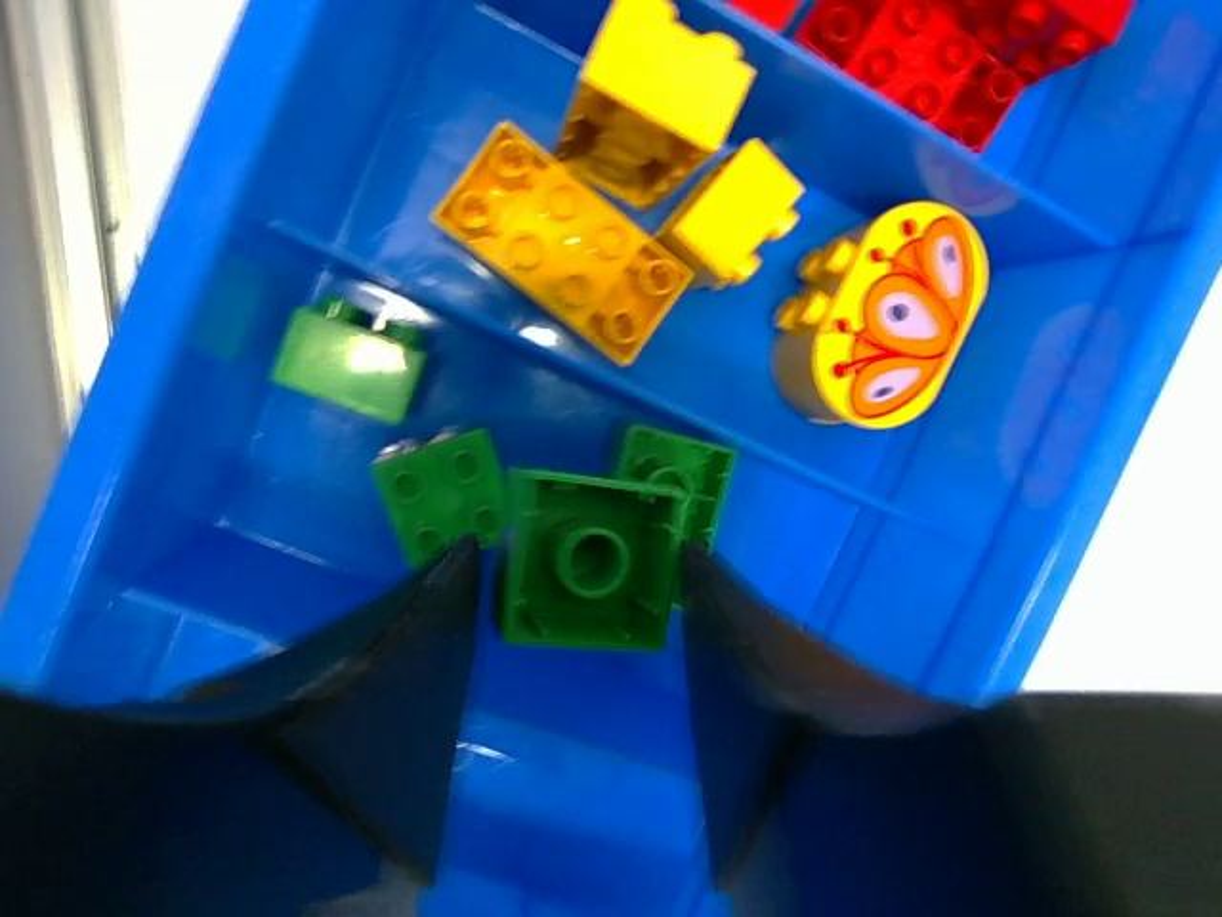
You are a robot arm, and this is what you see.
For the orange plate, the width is 3.3 cm.
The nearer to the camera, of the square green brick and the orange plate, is the square green brick.
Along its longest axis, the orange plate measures 6.4 cm.
